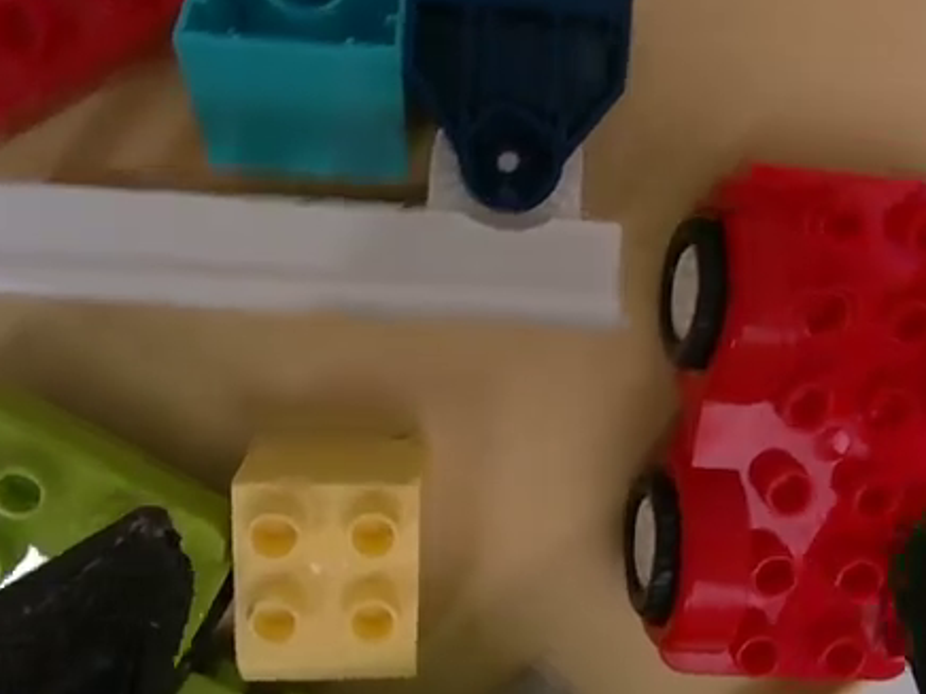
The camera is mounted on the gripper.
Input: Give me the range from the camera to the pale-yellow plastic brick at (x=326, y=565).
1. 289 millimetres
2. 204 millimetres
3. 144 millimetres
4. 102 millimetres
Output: 3.
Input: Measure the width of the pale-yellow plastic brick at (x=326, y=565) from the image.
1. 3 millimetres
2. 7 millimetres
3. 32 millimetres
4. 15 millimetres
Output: 3.
